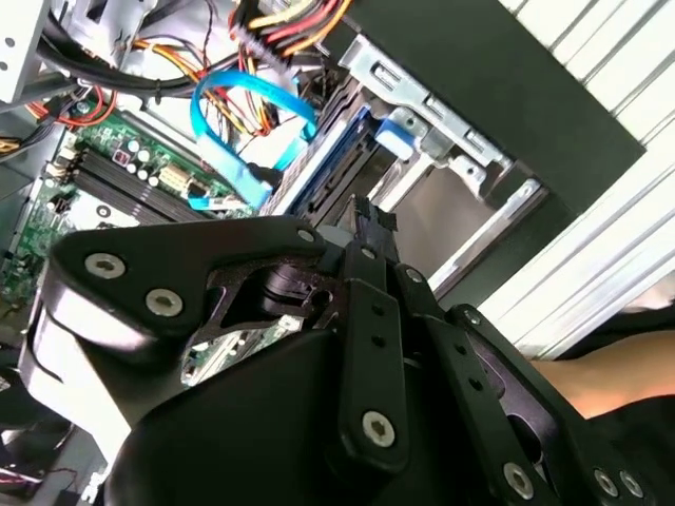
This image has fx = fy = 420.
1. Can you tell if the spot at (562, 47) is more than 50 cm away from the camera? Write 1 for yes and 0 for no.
0
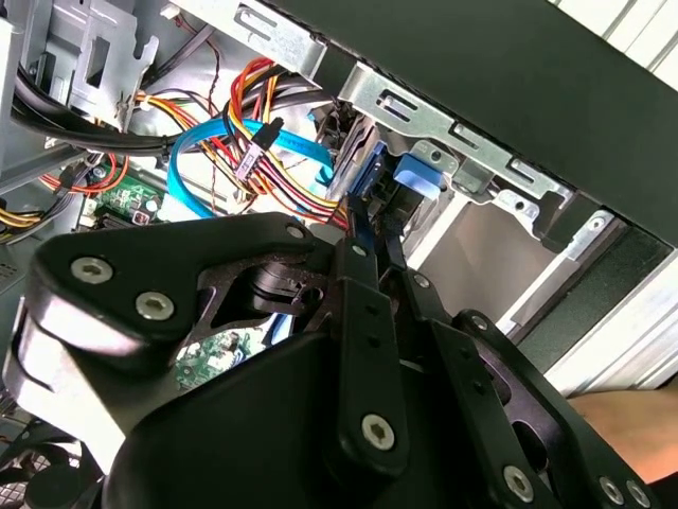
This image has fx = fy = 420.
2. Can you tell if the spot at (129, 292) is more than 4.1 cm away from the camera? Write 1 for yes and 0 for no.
1
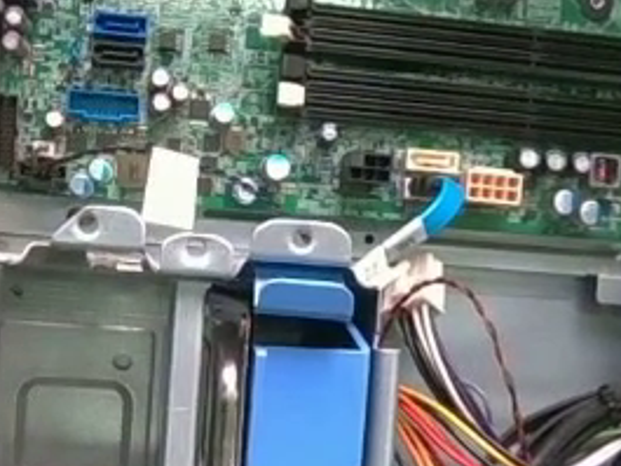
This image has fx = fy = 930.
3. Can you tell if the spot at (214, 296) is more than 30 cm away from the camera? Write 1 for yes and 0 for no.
0
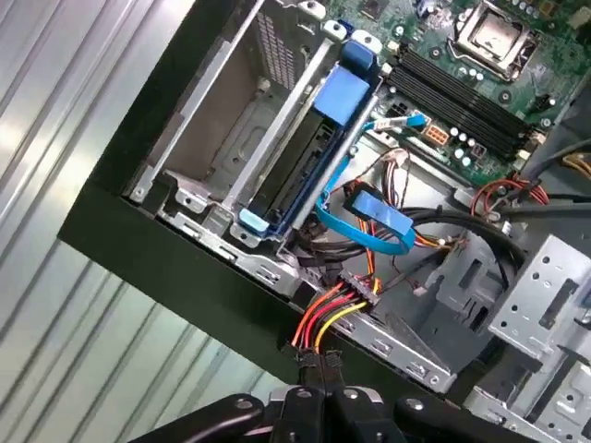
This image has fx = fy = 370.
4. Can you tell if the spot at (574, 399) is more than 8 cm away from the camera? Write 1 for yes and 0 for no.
1
